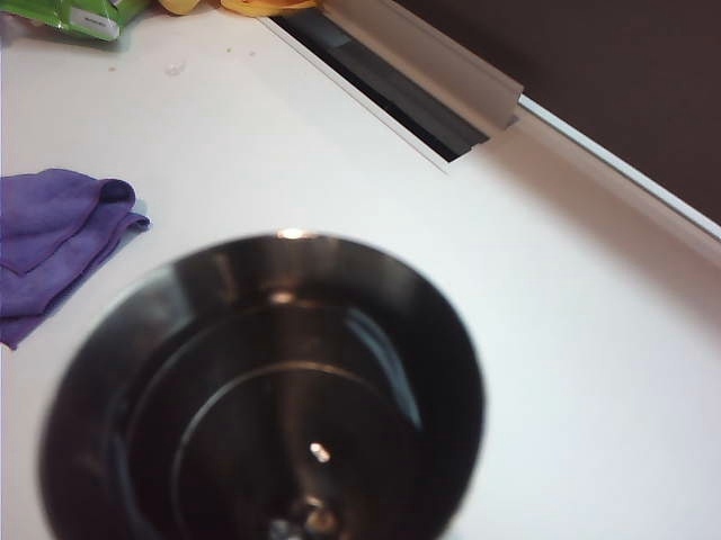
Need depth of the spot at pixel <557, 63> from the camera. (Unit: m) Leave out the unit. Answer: 0.541
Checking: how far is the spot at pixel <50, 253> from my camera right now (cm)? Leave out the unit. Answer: 44.1
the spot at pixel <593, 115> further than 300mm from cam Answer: yes
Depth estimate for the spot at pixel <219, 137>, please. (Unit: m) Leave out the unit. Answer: 0.557
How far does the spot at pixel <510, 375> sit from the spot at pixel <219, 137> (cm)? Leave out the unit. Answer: 38.5
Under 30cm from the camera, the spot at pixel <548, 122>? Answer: no
